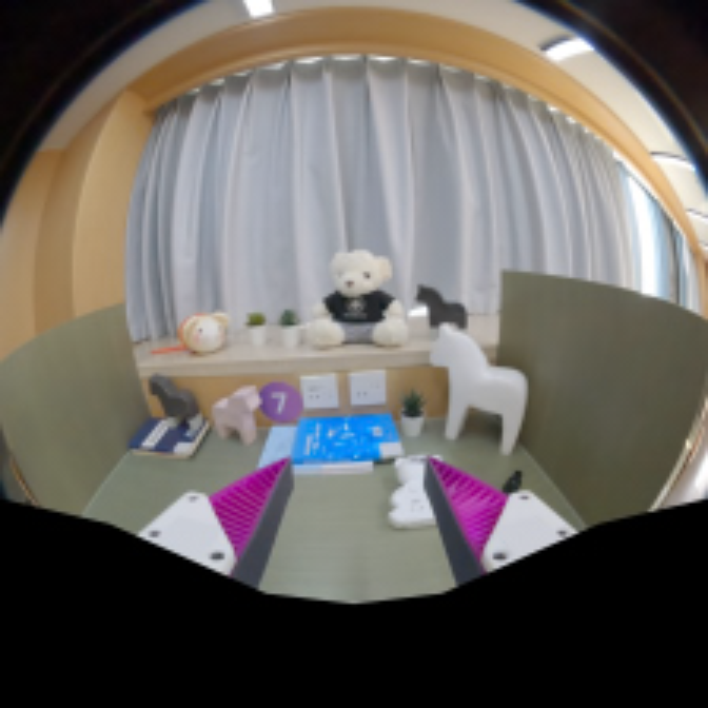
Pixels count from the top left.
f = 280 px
What's the range from the camera to the spot at (450, 128)? Tell me briefly.
=> It's roughly 83.4 centimeters from the lens.
What's the camera depth reading for the spot at (229, 162)? Tell me briefly.
=> It's about 78.7 centimeters away.
Answer this for the image: the spot at (523, 162) closer to the camera than the spot at (305, 444)?
=> Nope
distance camera the spot at (368, 207)
Tell me briefly.
=> Depth: 101.2 centimeters.
How far away from the viewer does the spot at (488, 282) sit? Tell me briefly.
=> 107.6 centimeters from the camera.
